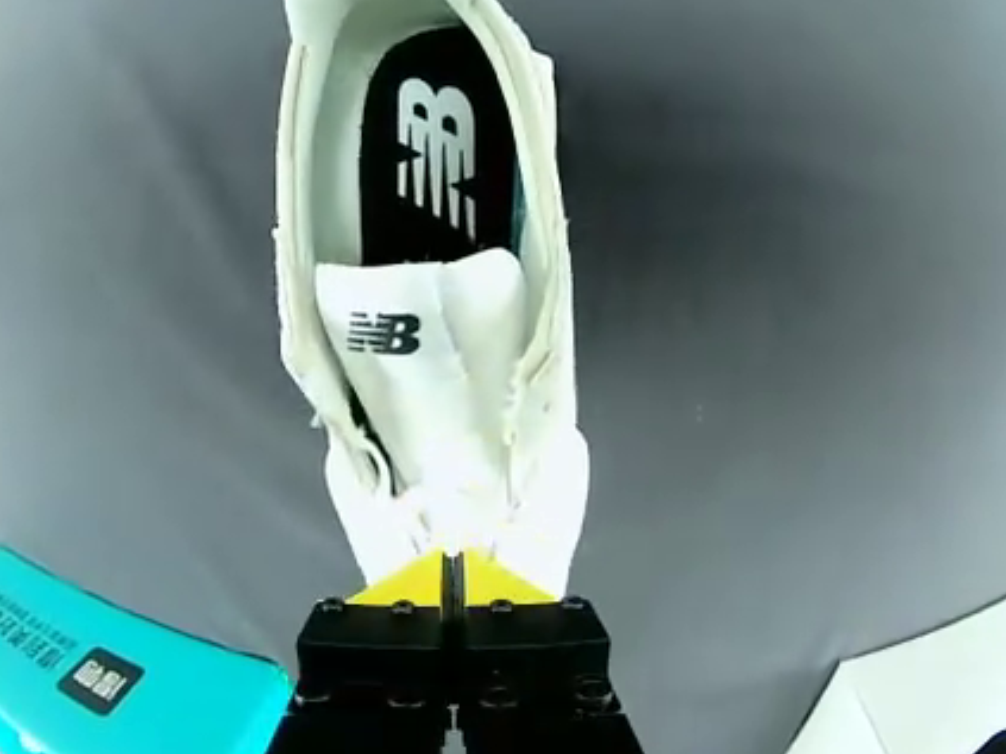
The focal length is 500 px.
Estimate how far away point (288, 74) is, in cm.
12.5
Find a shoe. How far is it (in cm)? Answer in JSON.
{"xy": [419, 239], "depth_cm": 17.5}
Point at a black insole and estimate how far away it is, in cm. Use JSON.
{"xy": [436, 143], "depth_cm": 16.4}
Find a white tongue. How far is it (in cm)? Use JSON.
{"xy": [424, 336], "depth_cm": 11.5}
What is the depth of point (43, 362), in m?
0.272
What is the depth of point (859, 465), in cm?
20.1
